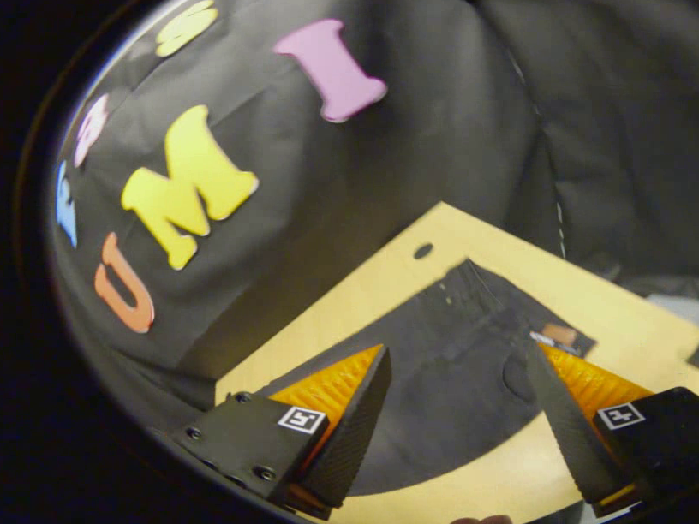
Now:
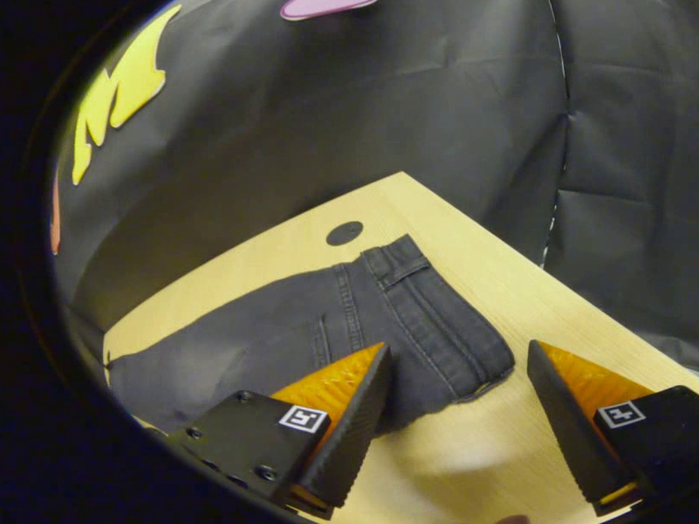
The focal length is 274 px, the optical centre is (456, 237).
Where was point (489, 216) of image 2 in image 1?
[507, 218]
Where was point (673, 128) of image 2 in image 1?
[621, 119]
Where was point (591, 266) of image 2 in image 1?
[600, 233]
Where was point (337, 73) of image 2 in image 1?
[380, 150]
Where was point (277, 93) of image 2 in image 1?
[347, 174]
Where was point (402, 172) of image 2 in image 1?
[442, 202]
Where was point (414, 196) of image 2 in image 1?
[458, 218]
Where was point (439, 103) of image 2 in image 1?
[452, 151]
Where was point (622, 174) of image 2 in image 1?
[596, 162]
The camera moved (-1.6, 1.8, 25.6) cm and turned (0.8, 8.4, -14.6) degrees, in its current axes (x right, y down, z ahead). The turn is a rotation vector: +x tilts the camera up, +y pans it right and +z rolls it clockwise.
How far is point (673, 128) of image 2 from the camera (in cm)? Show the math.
In image 1: (621, 119)
Lens distortion: too large to triangulate
Depth ≈ 38.4 cm
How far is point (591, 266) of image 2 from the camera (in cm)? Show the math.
In image 1: (600, 233)
Lens distortion: too large to triangulate
Depth ≈ 74.8 cm
